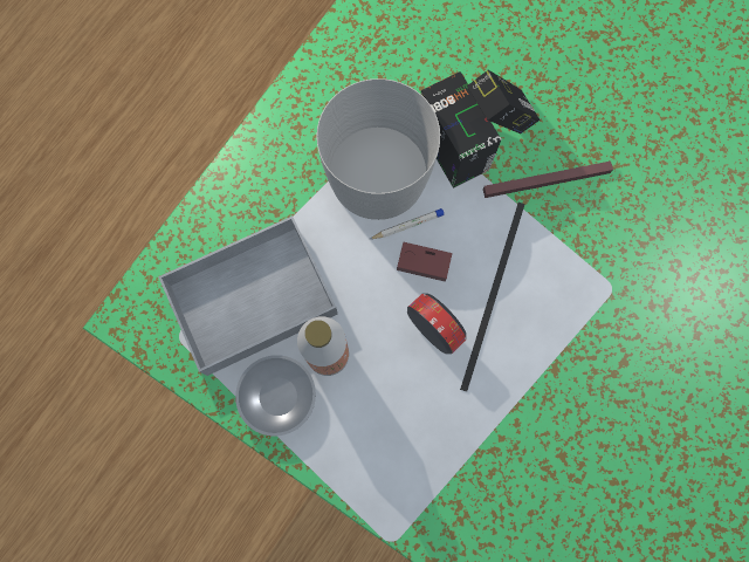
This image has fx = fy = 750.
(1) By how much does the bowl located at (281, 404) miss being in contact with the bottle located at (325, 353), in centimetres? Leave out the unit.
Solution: 0.6
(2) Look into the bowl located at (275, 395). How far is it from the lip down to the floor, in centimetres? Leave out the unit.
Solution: 2.6
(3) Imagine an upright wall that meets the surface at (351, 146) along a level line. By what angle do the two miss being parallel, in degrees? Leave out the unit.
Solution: 90
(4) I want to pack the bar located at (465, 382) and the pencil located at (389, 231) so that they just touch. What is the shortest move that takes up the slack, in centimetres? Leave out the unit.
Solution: 9.5
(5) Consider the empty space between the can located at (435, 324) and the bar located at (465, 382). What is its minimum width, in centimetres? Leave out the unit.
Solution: 2.6
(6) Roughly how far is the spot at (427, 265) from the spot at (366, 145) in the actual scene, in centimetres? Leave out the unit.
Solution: 20.1
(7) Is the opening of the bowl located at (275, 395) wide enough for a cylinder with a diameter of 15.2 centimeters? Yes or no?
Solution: No
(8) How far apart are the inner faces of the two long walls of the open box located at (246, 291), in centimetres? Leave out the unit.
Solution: 13.4
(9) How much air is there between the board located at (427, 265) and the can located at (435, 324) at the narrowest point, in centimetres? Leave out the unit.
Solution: 3.6
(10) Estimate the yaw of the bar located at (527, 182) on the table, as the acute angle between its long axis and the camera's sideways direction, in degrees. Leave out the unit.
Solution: 12
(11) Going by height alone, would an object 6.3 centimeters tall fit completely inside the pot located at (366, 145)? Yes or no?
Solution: Yes
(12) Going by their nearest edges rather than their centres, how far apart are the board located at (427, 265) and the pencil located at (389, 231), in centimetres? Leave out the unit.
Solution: 1.9
